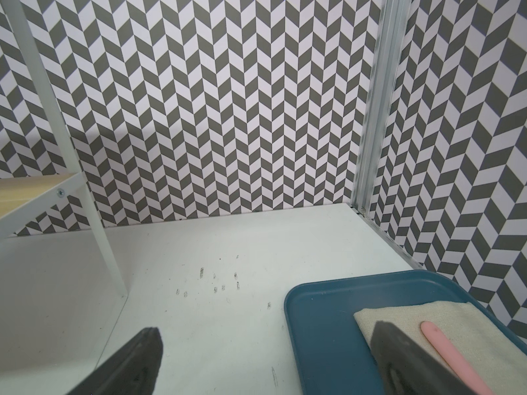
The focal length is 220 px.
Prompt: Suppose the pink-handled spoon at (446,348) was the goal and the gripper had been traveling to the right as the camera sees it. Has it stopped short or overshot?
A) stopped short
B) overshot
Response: A)

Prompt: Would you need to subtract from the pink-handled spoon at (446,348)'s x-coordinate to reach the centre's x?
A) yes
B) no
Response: A)

